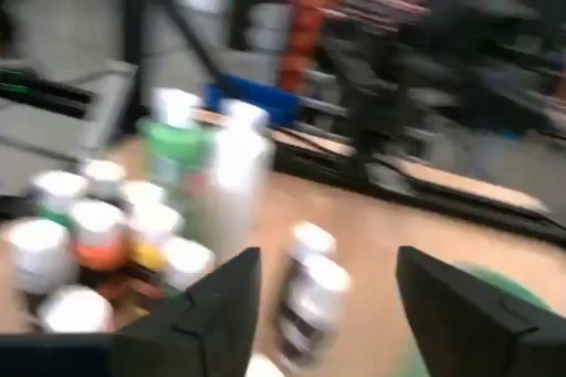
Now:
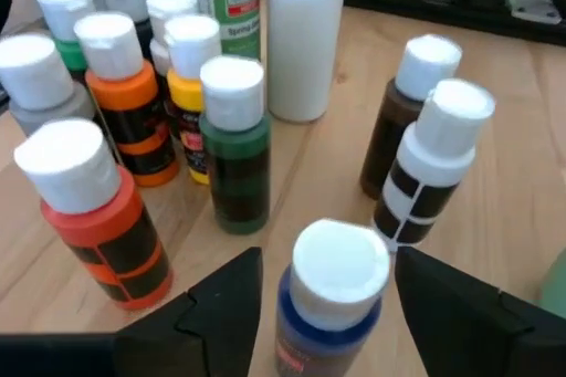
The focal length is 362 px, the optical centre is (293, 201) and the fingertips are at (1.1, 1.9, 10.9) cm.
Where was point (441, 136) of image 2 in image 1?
[320, 296]
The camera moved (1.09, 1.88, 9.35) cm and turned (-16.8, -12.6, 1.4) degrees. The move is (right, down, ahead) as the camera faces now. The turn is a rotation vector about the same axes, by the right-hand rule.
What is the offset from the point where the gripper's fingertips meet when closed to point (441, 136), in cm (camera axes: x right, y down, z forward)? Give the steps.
Match in image 1: (320, 296)
Lens distortion: small
Without the rotation = (320, 296) rotated by (16.8, 12.6, -1.4) degrees = (402, 187)
Shift in y = 187 - 136 = 51 px
Pixels from centre = 187 - 201 = -14 px
Depth = (focal length * move down - pixels from centre * move ahead) / shift = (362 * 1.88 - (-14) * 9.35) / 51 = (680.56 - (-130.9)) / 51 = 811.46 / 51 = 15.9 cm
Right of the camera = (x - centre x) * depth / focal length = (441 - 293) * 15.9 / 362 = 6.5 cm
Down from the camera = (y - centre y) * depth / focal length = (136 - 201) * 15.9 / 362 = -2.9 cm
Offset = (right, down, depth) - fingertips = (6.5, -2.9, 15.9) - (1.1, 1.9, 10.9) = (5.4, -4.8, 5.0) cm
Between the fingers? no
